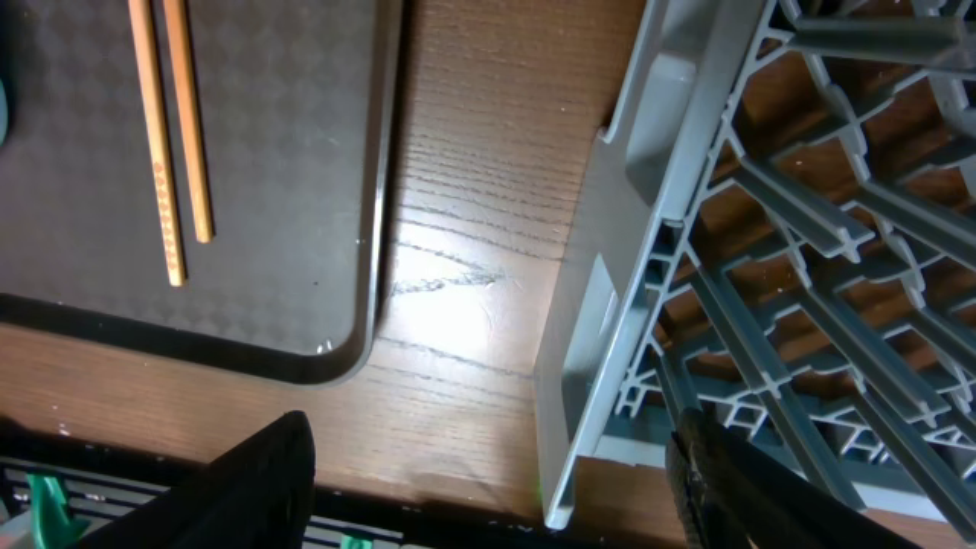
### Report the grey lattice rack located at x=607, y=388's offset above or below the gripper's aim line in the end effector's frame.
3.3 centimeters down

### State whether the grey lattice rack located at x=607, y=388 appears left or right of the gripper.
right

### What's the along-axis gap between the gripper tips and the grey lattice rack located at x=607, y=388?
around 6.3 centimeters

